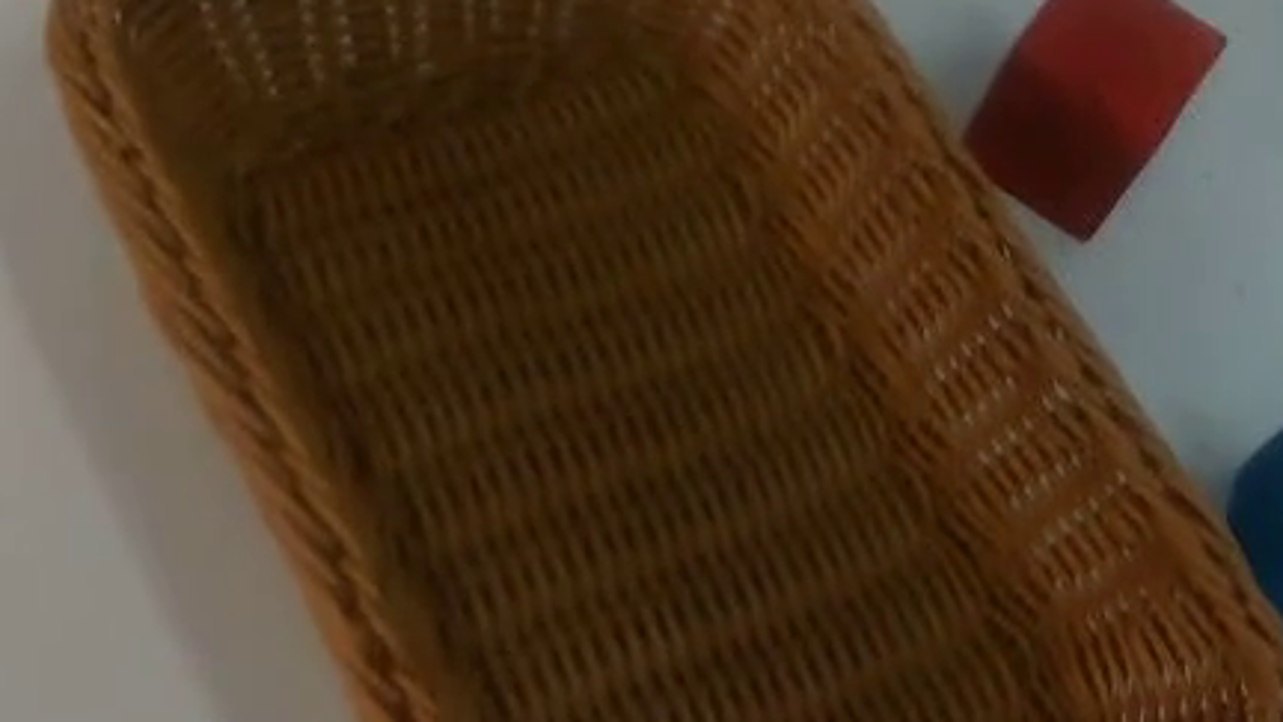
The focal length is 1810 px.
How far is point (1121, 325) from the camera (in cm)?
52.4
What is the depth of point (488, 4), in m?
0.474
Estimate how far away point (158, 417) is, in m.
0.436
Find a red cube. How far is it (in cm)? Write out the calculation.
Pixel: (1097, 93)
Endpoints: (1013, 44), (1158, 142)
Apparent size = sqrt((1158 - 1013)**2 + (142 - 44)**2) = 175 px
Real size ~ 4.7 cm
Depth = focal length * real size / apparent size = 1810 * 4.7 / 175 = 48.6 cm
